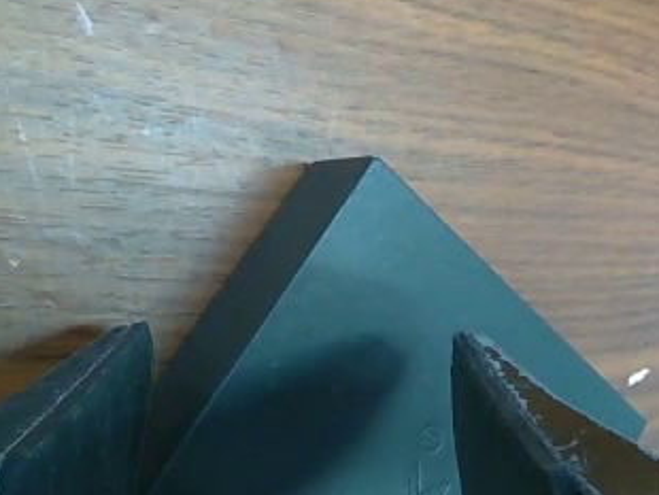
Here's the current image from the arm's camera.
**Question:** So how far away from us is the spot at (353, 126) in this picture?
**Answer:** approximately 18 cm

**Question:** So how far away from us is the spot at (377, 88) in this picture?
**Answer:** approximately 18 cm

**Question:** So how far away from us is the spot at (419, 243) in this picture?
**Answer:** approximately 16 cm

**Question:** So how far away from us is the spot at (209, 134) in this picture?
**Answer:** approximately 17 cm

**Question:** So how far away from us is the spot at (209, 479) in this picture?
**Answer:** approximately 14 cm

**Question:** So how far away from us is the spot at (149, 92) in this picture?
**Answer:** approximately 16 cm

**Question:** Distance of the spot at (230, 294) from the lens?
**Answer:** approximately 16 cm

